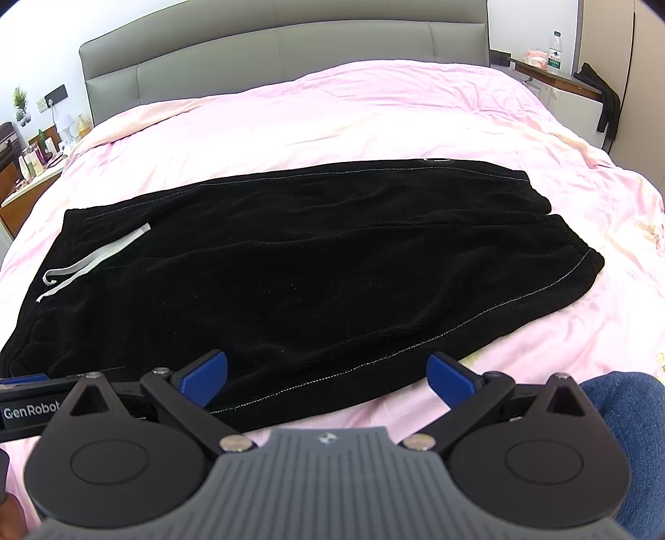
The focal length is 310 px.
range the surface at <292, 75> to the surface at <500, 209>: 1.017 m
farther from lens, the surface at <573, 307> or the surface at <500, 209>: the surface at <500, 209>
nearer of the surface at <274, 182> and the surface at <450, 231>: the surface at <450, 231>
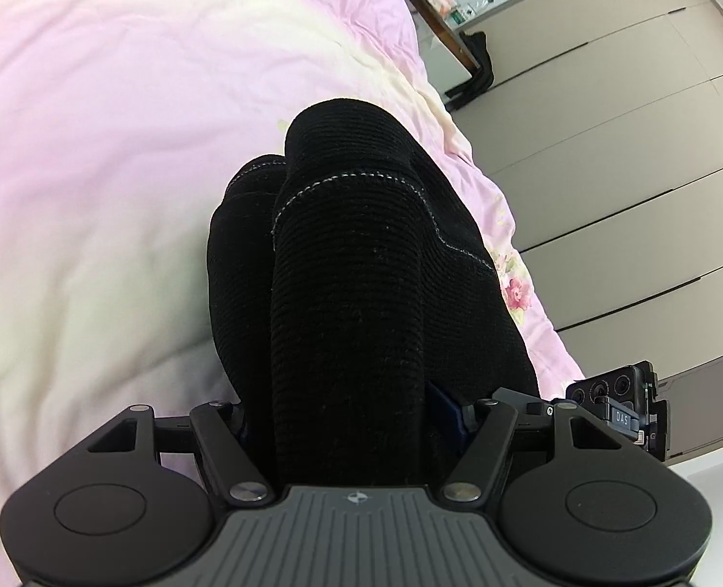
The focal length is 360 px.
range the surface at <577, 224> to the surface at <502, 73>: 0.940 m
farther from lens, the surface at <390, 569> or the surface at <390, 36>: the surface at <390, 36>
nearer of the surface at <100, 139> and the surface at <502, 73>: the surface at <100, 139>
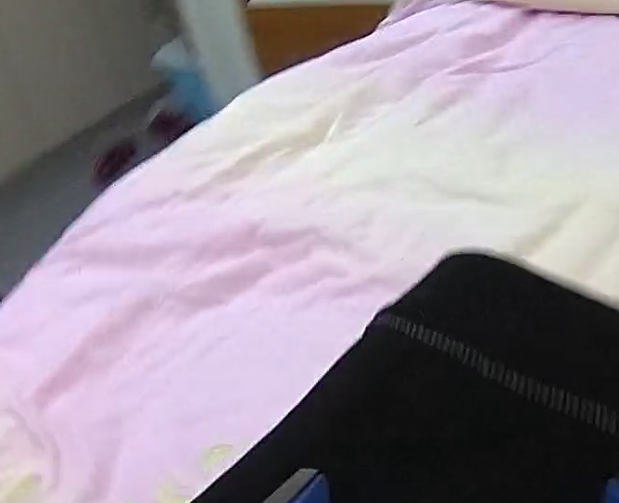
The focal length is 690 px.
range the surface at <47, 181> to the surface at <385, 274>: 3.138 m
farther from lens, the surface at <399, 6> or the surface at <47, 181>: the surface at <47, 181>
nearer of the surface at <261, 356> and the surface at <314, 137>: the surface at <261, 356>
